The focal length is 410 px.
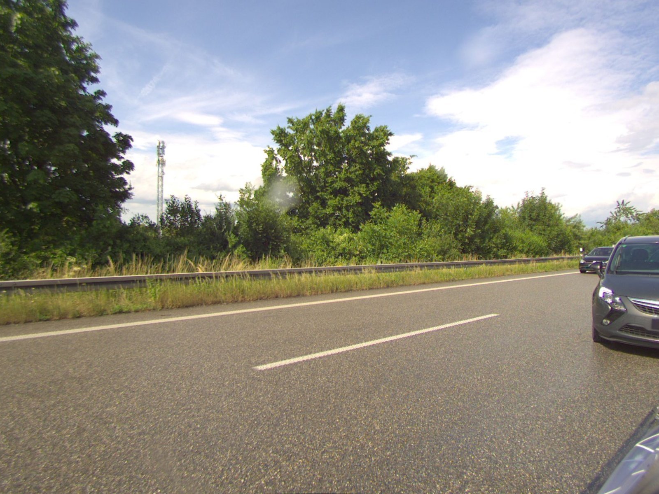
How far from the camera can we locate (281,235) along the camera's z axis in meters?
15.6

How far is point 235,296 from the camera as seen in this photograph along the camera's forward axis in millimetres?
10644

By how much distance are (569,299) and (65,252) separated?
13.4m

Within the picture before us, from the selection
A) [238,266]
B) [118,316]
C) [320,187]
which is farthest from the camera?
[320,187]

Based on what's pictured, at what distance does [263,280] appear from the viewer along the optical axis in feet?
37.7

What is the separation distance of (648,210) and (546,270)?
191ft

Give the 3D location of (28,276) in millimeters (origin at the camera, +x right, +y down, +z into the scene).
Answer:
(-7034, 656, 9412)

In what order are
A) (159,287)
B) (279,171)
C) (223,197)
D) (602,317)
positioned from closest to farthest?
(602,317) → (159,287) → (223,197) → (279,171)

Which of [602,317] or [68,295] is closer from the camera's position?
[602,317]

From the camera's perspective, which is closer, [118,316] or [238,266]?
[118,316]

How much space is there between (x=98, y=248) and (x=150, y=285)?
3.09 meters

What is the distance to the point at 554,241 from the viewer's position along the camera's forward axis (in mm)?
32759

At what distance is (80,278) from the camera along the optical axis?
10.6 metres

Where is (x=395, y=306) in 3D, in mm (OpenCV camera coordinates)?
(1539, 1353, 9650)

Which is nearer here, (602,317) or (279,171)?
(602,317)

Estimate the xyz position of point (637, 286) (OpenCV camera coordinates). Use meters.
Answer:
(4.18, 0.52, 5.66)

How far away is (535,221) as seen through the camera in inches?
1318

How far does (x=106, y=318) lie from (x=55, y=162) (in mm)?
5001

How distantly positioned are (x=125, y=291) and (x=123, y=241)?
2849 millimetres

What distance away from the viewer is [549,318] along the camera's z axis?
815 centimetres

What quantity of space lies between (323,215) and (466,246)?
932 cm

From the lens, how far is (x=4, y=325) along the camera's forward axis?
7.31 metres

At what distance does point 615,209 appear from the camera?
226 feet
